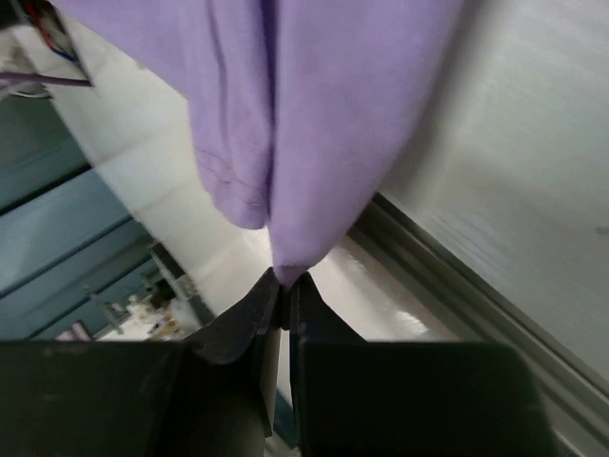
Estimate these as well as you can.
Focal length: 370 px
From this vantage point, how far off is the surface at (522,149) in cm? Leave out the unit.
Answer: 8.4
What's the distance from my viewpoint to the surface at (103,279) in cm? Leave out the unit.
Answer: 419.9
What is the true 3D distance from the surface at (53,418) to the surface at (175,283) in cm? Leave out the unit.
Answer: 76.2
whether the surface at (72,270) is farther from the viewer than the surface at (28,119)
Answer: yes
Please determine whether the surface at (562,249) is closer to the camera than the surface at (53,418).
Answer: no
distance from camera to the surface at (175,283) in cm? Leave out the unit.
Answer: 74.8
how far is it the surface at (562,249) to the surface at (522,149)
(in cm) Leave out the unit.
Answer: 2.8
